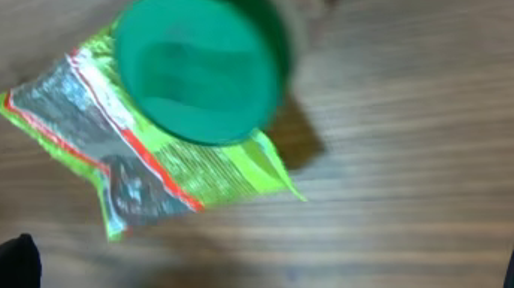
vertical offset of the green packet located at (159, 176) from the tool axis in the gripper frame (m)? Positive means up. -0.101
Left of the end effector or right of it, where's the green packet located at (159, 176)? left
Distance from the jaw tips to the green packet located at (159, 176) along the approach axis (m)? 0.173
